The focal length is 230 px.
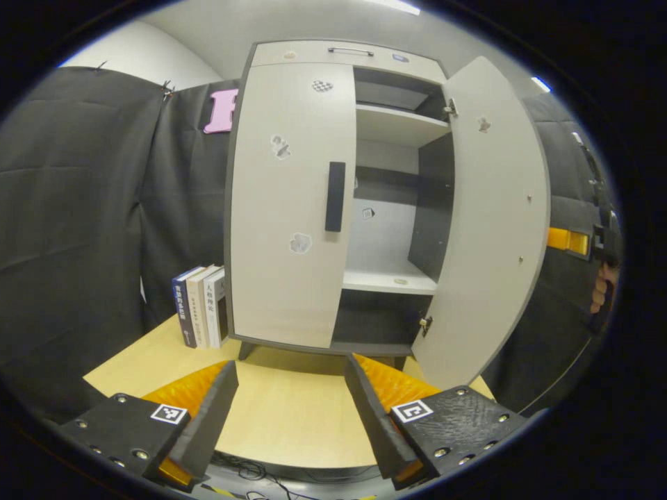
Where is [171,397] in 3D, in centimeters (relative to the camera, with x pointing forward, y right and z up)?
(6.6, -7.7, -8.9)

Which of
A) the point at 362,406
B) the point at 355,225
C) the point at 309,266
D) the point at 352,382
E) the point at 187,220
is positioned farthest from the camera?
the point at 187,220

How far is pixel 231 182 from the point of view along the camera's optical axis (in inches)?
16.56

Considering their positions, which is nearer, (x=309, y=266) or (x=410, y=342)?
(x=309, y=266)

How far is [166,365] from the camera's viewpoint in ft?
1.424

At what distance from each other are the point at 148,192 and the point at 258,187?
0.837 meters

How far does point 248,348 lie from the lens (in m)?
0.600

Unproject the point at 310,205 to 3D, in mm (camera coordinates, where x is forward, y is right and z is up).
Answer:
(438, -43, 101)

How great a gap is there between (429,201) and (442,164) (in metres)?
0.144

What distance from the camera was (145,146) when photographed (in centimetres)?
69.7

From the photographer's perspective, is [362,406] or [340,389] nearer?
[362,406]

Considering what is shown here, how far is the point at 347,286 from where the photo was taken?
0.502 metres

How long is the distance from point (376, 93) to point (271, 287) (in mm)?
733

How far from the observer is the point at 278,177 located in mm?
422

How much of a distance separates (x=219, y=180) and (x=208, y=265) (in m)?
0.463

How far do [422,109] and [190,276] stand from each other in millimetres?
964

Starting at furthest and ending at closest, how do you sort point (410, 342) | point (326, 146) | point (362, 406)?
point (410, 342) > point (326, 146) > point (362, 406)

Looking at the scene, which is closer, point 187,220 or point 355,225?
point 355,225

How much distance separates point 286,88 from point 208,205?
2.342 ft

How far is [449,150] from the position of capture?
0.452 metres

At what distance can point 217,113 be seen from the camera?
775 mm

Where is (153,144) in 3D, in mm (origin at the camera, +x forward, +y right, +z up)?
(733, -884, 641)

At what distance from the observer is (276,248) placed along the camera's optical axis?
1.509 ft
